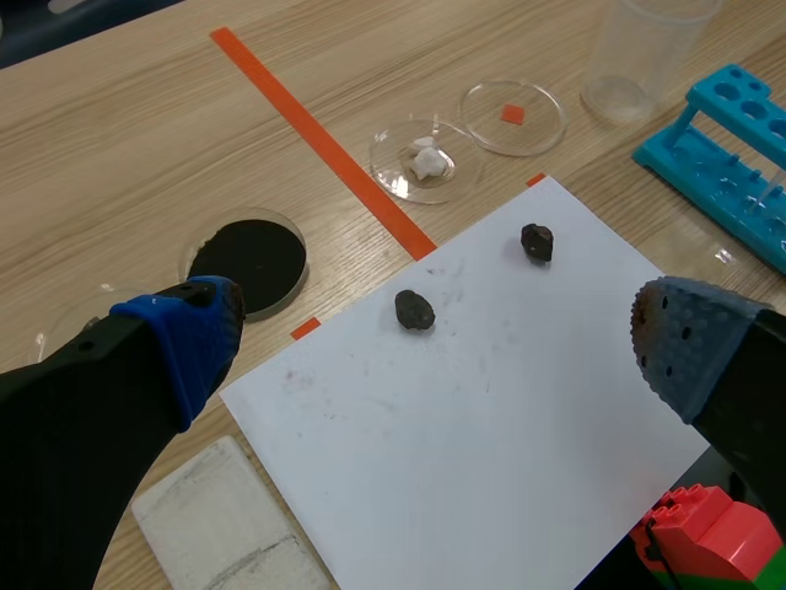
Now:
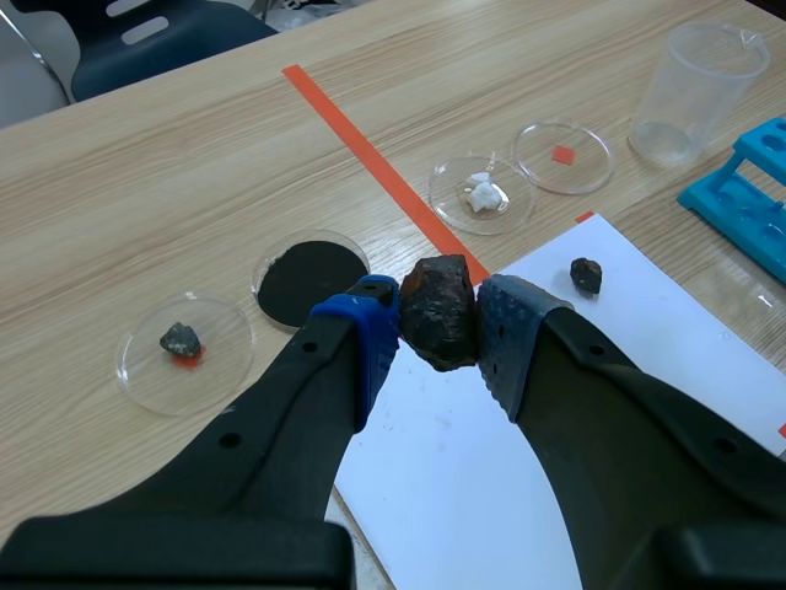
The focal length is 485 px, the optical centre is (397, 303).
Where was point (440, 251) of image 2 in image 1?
[382, 224]
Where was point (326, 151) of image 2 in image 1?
[258, 122]
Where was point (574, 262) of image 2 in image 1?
[524, 228]
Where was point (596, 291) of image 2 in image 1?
[547, 259]
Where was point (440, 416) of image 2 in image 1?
[384, 400]
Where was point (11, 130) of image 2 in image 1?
out of view
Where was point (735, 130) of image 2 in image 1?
[691, 81]
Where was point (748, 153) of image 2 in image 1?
[701, 103]
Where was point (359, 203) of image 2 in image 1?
[295, 176]
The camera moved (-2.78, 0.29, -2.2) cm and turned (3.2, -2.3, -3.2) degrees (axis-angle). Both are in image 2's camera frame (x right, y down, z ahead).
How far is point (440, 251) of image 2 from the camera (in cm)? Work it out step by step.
Same point in image 1: (382, 224)
Lens distortion: small
With the camera's turn undone = (382, 224) rotated by (-3.2, 2.3, 3.2) degrees = (405, 251)
Parallax in x = 405 − 440 = -35 px
Pixels from centre = 405 − 397 = 8 px
Depth = (focal length × move right − pixels from centre × move ahead) ÷ parallax = (485 × (-2.78) − 8 × (-2.2)) ÷ (-35) = (-1348.3 − (-17.6)) ÷ (-35) = -1330.7 ÷ (-35) = 38.0 cm
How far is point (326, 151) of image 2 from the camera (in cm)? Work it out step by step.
Same point in image 1: (258, 122)
Lens distortion: small
With the camera's turn undone = (258, 122) rotated by (-3.2, 2.3, 3.2) degrees = (291, 147)
Parallax in x = 291 − 326 = -35 px
Pixels from centre = 291 − 397 = -106 px
Depth = (focal length × move right − pixels from centre × move ahead) ÷ parallax = (485 × (-2.78) − (-106) × (-2.2)) ÷ (-35) = (-1348.3 − 233.2) ÷ (-35) = -1581.5 ÷ (-35) = 45.2 cm
